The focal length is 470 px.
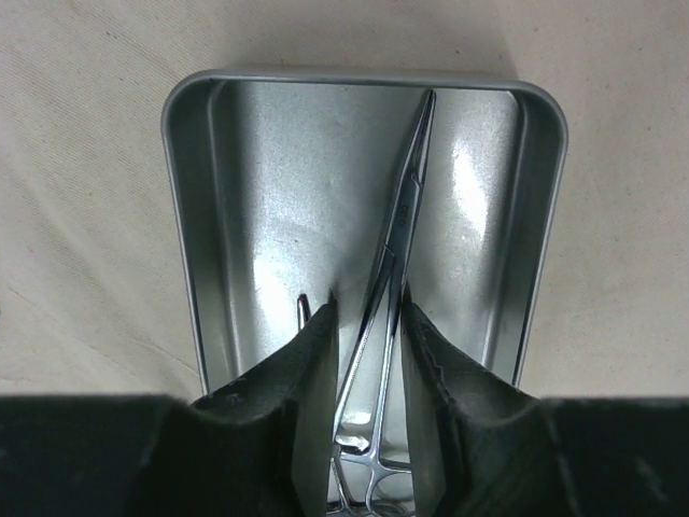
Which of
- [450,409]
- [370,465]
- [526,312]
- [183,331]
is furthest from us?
[370,465]

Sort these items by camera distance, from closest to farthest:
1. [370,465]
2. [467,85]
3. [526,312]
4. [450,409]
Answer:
[450,409] → [467,85] → [526,312] → [370,465]

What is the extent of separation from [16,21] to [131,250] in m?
0.064

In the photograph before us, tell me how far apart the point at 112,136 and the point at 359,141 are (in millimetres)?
68

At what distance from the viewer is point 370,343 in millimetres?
158

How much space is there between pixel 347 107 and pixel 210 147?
0.040 metres

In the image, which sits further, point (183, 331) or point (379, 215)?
point (183, 331)

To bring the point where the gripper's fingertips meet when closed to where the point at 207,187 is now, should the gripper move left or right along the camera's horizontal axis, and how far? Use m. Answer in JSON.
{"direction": "left", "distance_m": 0.047}

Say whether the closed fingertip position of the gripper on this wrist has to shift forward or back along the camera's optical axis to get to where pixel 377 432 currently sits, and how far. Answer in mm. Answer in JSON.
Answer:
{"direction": "forward", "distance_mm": 24}

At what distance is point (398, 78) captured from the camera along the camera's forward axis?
0.111 meters

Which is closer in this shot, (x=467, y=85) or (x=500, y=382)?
(x=500, y=382)

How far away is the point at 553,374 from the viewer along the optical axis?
15.5 cm

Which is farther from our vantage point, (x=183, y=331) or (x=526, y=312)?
(x=183, y=331)

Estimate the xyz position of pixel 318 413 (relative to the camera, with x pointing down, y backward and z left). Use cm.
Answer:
(2.8, -8.4, 0.5)

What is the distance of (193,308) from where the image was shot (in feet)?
0.475

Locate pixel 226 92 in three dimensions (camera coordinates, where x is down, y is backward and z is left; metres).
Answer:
(-0.044, -0.124, 0.031)

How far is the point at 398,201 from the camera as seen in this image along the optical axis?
0.133m

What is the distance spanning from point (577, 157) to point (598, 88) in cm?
1.8

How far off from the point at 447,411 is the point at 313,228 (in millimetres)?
86

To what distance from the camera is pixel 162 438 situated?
33 mm

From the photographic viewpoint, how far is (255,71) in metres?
0.113

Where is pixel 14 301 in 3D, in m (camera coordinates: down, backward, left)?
(0.014, -0.159, 0.108)

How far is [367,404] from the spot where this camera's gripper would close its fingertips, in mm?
41

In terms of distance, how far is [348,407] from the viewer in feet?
0.560

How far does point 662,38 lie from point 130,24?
0.432 ft

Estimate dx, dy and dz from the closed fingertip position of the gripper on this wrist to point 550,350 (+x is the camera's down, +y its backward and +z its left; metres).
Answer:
(0.013, -0.001, -0.061)

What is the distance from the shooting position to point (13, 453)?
0.033m
